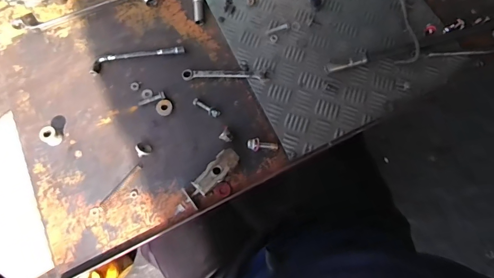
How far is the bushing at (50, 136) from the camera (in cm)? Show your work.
Opposite edges: (41, 128), (59, 144)
Real size across the line of sight ≈ 3.9 cm
Size in the image = √((59 - 41)² + (144 - 128)²) = 24 px
Focal length ≈ 350 px
Distance from the camera = focal length × real size / size in the image = 350 × 3.9 / 24 = 56.9 cm
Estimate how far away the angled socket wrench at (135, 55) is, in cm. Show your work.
Opposite edges: (91, 67), (182, 46)
Real size across the line of sight ≈ 17.2 cm
Size in the image = √((182 - 91)² + (67 - 46)²) = 93 px
Distance from the camera = focal length × real size / size in the image = 350 × 17.2 / 93 = 64.7 cm
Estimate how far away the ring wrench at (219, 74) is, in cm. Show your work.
Opposite edges: (181, 74), (267, 75)
Real size across the line of sight ≈ 15.5 cm
Size in the image = √((267 - 181)² + (75 - 74)²) = 86 px
Distance from the camera = focal length × real size / size in the image = 350 × 15.5 / 86 = 63.1 cm
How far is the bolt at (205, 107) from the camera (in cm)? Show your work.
Opposite edges: (193, 100), (219, 115)
Real size across the line of sight ≈ 5.3 cm
Size in the image = √((219 - 193)² + (115 - 100)²) = 30 px
Distance from the camera = focal length × real size / size in the image = 350 × 5.3 / 30 = 61.8 cm
